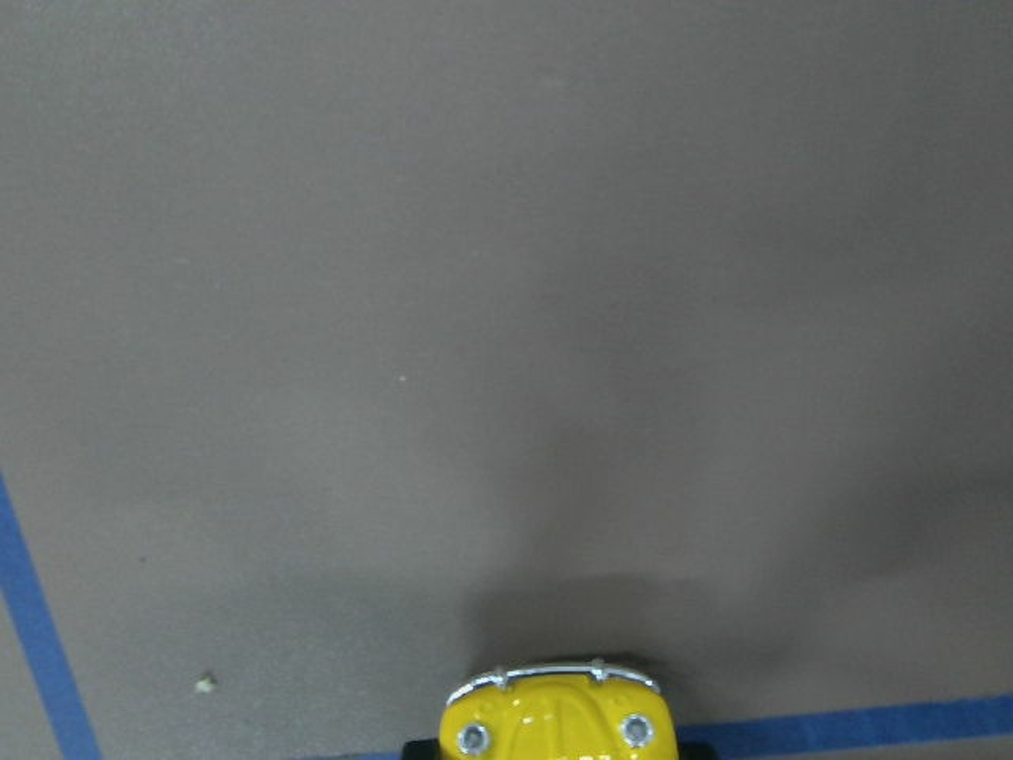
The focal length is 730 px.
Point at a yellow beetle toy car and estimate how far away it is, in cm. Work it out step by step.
Location: (559, 725)
Endpoints: (443, 710), (668, 710)
Size in pixels = 668 − 443 = 225 px
True size ≈ 4.3 cm
Distance from the camera = focal length × true size / size in pixels = 730 × 4.3 / 225 = 14.0 cm
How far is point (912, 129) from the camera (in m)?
0.13
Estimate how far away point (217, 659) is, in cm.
16.9
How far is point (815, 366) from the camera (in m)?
0.14
